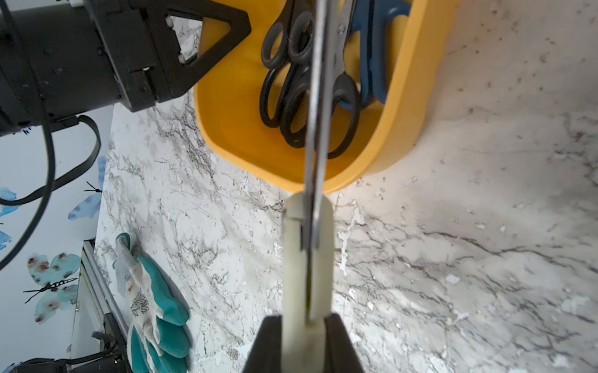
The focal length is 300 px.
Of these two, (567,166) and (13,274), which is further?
(13,274)

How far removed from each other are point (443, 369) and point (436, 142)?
117mm

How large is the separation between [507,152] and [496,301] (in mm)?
70

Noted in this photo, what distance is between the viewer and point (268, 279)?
0.862 ft

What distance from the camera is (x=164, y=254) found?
1.300ft

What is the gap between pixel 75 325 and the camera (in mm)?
669

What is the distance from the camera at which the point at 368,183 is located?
198 mm

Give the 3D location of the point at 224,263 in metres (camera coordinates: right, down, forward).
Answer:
(-0.076, 0.072, 0.306)

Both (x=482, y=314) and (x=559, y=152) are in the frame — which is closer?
(x=559, y=152)

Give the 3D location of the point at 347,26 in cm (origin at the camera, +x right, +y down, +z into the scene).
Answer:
(3.1, -9.9, 18.9)

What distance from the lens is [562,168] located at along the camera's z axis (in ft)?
0.444

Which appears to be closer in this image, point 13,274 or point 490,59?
point 490,59

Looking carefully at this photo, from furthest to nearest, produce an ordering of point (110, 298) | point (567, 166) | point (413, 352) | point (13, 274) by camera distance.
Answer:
1. point (13, 274)
2. point (110, 298)
3. point (413, 352)
4. point (567, 166)

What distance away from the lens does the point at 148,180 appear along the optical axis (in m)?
0.430

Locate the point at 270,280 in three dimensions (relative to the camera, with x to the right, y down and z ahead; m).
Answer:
(-0.025, 0.075, 0.261)

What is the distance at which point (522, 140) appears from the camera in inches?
5.68

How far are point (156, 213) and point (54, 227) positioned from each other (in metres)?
0.362

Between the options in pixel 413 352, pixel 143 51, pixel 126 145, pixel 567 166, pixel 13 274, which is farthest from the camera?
pixel 13 274

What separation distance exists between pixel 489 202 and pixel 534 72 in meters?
0.061

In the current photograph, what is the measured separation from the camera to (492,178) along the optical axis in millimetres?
153

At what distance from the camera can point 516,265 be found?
14.8 cm

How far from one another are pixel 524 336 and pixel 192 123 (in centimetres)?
33.9

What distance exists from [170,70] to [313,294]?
149 mm
